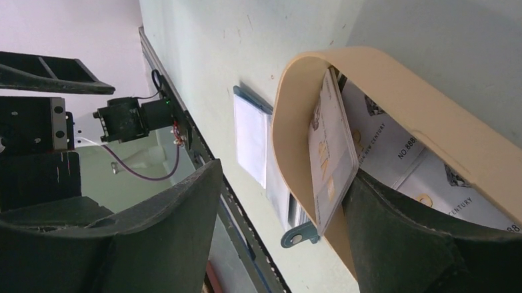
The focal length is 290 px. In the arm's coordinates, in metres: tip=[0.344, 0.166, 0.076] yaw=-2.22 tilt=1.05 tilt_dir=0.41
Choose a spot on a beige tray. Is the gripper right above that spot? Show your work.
Beige tray: pixel (513, 180)
Spot straight below the gripper: (319, 151)
Offset right in the picture ≈ 0.085 m
Offset up in the picture ≈ 0.028 m, ignoring height (the point only appears below the landing spot because of the viewpoint)
Picture right, in the arm's axes = (cos(yaw), sin(yaw)) = (cos(-2.22), sin(-2.22)) = (-0.605, -0.797)
Picture up, in the arm's axes = (-sin(yaw), cos(yaw)) = (0.797, -0.605)
Move = offset right * picture right + offset up * picture up = 0.085 * (-0.605, -0.797) + 0.028 * (0.797, -0.605) = (-0.029, -0.085) m
Target = tip + move = (0.344, 0.166) + (-0.029, -0.085) = (0.315, 0.081) m
Distance to move = sqrt((-0.029)^2 + (-0.085)^2) = 0.090 m
Lined up (within 0.02 m)? 0.090 >= 0.02, so no
